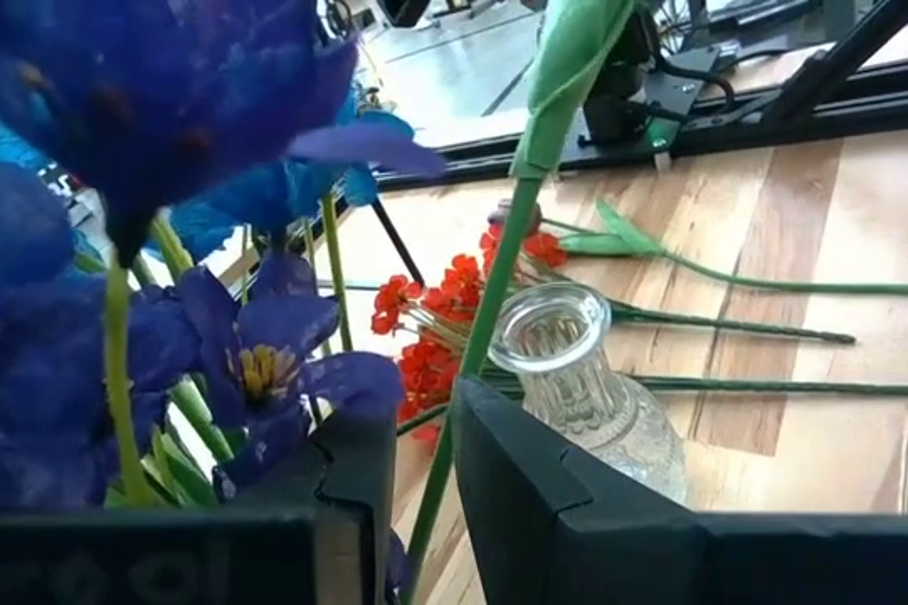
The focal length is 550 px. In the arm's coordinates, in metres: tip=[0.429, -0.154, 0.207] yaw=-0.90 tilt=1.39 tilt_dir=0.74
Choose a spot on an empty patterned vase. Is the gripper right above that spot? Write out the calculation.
Empty patterned vase: pixel (577, 378)
Going straight down, the gripper lands: below the image
Offset right in the image ≈ 0.037 m
Offset up in the image ≈ 0.077 m
Image right, in the arm's axes = (cos(yaw), sin(yaw)) = (cos(-0.90), sin(-0.90)) = (0.622, -0.783)
Image up, in the arm's axes = (-sin(yaw), cos(yaw)) = (0.783, 0.622)
Move = offset right × image right + offset up × image up = 0.037 × (0.622, -0.783) + 0.077 × (0.783, 0.622) = (0.083, 0.019) m
Target = tip + move = (0.429, -0.154) + (0.083, 0.019) = (0.512, -0.135) m
Distance to move = √(0.083² + 0.019²) = 0.085 m
Lined up (within 0.02 m)? 0.085 ≥ 0.02, so no
